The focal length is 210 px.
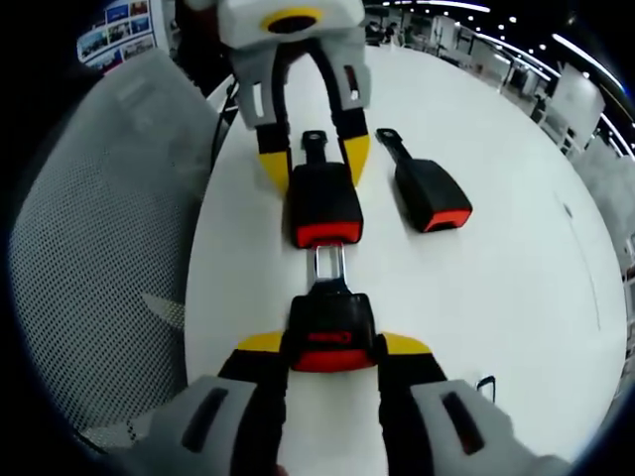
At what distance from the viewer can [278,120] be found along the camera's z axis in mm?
130

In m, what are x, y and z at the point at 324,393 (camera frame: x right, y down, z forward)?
(0.001, 0.095, 0.110)

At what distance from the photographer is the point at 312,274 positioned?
14.9 centimetres

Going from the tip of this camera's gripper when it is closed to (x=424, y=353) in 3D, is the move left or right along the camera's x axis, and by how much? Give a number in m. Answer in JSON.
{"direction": "right", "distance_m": 0.043}

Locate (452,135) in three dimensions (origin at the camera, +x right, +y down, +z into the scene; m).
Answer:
(0.204, -0.172, 0.253)

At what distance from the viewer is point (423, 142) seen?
0.233m

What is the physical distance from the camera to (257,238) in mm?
164

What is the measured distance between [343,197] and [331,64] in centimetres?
9.9

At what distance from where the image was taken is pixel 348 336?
107 mm

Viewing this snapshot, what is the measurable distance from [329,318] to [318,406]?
6.2cm

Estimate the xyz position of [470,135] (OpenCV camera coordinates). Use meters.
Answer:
(0.256, -0.190, 0.262)

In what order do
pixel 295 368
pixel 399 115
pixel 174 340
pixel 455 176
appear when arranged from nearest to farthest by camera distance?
1. pixel 295 368
2. pixel 174 340
3. pixel 455 176
4. pixel 399 115

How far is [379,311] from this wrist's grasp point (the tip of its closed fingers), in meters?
0.039

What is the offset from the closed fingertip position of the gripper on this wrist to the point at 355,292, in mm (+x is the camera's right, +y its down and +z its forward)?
(18, -29, 17)

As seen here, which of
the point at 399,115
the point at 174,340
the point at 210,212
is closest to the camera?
the point at 174,340

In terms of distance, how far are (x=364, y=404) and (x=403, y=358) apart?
0.195 ft

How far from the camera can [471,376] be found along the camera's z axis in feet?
0.352

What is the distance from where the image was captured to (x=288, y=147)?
0.482 feet

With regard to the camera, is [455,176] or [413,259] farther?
[455,176]

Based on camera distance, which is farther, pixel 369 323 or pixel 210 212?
pixel 210 212

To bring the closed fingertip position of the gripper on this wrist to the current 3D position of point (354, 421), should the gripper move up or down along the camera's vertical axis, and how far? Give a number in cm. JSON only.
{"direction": "down", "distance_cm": 5.4}

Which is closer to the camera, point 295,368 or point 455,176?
point 295,368

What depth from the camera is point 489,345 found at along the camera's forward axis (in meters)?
0.117

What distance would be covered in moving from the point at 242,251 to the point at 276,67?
0.463 ft

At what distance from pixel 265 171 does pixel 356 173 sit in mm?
96

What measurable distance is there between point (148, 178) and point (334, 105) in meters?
0.183

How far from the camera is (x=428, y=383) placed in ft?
0.198
